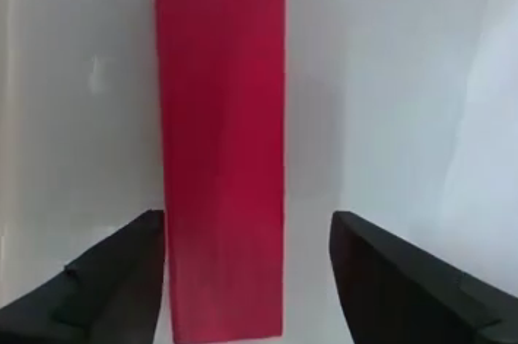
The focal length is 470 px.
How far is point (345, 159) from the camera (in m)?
0.14
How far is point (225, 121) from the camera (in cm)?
10.7
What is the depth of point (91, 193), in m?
0.13
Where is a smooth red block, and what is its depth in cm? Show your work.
Location: (218, 15)
Opposite edges: (164, 162), (283, 162)
Size in the image = 283 - 164 = 119 px
Real size ≈ 2.8 cm
Depth = focal length · real size / size in the image = 470 · 2.8 / 119 = 11.1 cm
